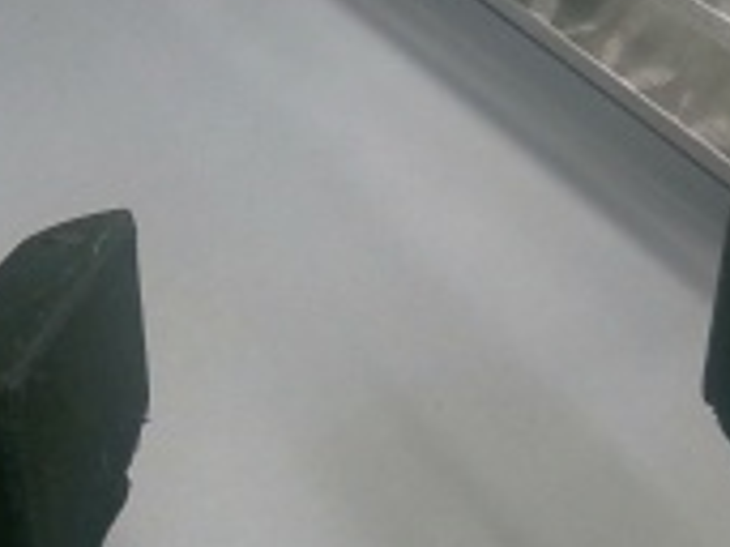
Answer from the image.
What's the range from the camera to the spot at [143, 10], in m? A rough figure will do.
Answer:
0.24 m.
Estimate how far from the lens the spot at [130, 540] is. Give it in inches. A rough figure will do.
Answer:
It's 6 in away.
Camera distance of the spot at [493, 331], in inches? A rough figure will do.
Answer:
Looks like 7 in.
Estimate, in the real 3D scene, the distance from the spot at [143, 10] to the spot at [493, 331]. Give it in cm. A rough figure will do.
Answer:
Best guess: 13 cm.
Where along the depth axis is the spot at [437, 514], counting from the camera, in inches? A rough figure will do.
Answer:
Somewhere near 6 in.
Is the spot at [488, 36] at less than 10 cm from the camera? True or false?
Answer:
false
